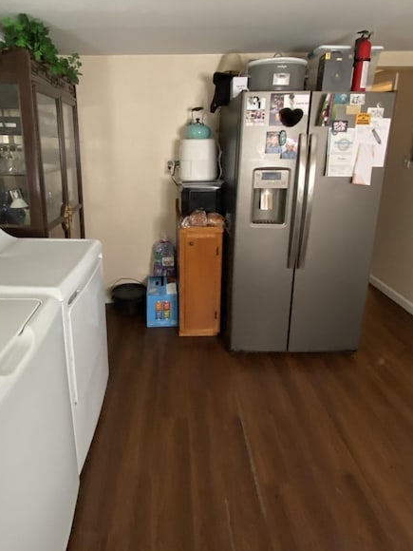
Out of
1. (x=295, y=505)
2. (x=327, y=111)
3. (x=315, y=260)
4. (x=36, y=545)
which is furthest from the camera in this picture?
(x=315, y=260)

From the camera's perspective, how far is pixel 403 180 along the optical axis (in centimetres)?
301

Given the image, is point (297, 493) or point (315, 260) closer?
point (297, 493)

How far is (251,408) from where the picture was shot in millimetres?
2018

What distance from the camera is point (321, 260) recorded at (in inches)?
87.7

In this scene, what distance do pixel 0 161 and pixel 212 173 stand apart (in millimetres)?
1448

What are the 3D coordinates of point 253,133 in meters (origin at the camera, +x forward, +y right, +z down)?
(1.86, 0.28, -0.87)

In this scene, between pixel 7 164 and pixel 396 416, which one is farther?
pixel 396 416

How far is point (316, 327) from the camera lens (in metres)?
2.41

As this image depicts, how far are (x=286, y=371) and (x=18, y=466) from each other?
1.79m

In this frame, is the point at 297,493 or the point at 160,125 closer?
the point at 297,493

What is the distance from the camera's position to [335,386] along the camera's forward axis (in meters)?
2.24

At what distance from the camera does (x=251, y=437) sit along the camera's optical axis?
185cm

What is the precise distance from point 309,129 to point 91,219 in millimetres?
1885

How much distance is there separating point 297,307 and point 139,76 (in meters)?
2.13

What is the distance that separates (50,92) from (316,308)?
7.41 ft

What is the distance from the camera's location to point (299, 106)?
1.83m

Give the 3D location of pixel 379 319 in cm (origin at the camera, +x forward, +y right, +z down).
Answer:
(302, 144, 33)

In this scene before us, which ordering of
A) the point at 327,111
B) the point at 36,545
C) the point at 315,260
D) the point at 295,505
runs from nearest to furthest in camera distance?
1. the point at 36,545
2. the point at 295,505
3. the point at 327,111
4. the point at 315,260

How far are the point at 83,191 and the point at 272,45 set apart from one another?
1.88 metres

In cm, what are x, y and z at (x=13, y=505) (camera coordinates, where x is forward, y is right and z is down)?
(85, -49, 56)

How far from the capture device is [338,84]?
185 centimetres

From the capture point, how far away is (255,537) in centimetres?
145
